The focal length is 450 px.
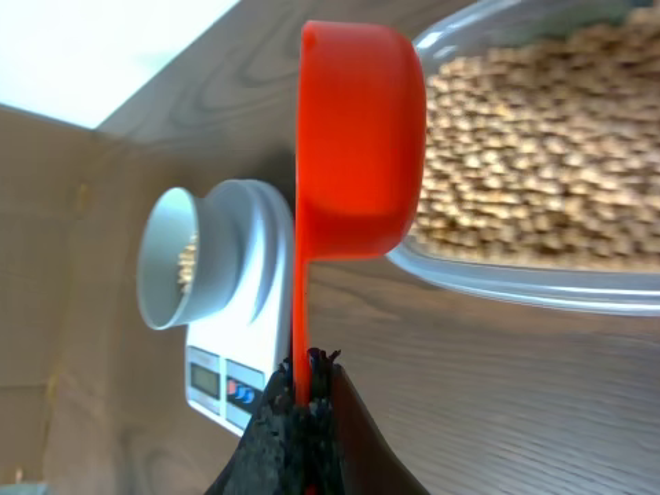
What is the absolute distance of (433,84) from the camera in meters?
0.214

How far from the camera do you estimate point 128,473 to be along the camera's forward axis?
580 mm

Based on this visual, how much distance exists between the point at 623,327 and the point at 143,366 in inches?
22.05

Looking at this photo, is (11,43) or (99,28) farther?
(11,43)

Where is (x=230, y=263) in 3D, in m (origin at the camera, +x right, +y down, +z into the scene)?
(-0.080, 0.013, 0.352)

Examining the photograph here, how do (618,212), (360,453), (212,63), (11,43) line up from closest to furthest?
(360,453)
(618,212)
(212,63)
(11,43)

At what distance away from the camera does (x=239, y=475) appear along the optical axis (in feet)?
0.198

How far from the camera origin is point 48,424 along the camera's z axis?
959 millimetres

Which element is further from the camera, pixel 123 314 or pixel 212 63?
pixel 123 314

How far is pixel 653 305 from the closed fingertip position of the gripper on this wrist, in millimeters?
111

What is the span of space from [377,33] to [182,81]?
0.606 meters

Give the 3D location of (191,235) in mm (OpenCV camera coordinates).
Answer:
(-134, -11, 422)

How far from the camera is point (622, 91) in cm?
17.3

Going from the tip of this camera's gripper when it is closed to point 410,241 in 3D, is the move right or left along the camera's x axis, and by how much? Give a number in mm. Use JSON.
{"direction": "right", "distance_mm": 44}

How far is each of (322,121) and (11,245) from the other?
109.0 centimetres

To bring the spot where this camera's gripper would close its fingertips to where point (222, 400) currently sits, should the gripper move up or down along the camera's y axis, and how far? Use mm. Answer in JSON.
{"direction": "down", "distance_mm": 104}

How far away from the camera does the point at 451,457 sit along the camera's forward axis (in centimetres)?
24.9

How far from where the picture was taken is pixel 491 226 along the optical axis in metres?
0.195

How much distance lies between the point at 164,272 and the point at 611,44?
1.220 feet

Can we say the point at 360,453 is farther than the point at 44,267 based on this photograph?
No

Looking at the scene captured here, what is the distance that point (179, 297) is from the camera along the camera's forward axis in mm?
408

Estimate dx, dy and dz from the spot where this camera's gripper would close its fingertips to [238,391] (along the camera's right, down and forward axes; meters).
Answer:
(-0.071, 0.088, 0.282)

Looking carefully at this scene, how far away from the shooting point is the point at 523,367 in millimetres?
229

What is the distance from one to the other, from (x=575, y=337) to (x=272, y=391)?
17.8 cm

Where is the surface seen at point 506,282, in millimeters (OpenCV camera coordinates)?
(64, 13, 167)

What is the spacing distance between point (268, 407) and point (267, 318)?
27.8cm

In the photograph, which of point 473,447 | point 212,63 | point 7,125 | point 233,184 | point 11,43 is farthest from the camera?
point 7,125
